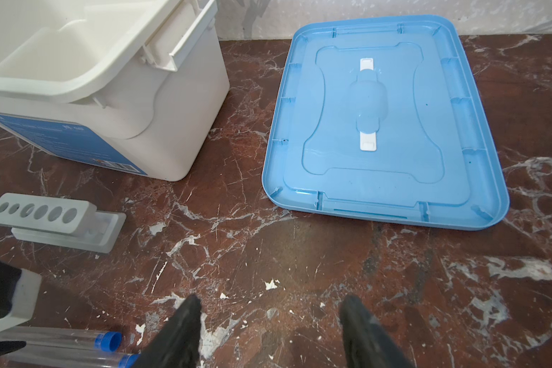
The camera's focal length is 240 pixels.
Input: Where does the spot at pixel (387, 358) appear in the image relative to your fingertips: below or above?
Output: The spot at pixel (387, 358) appears below the fingertips in the image.
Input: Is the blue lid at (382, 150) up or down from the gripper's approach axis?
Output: It's down in the gripper's frame.
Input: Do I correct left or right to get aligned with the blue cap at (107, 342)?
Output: Left, no doubt.
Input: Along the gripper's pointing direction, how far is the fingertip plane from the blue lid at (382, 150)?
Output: Something like 206 mm.
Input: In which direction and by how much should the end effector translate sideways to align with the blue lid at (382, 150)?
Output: That's 141 mm to the right.
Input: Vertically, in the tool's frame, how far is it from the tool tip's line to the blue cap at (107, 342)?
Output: Looks like 156 mm down.
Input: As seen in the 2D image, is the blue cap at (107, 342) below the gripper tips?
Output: Yes.
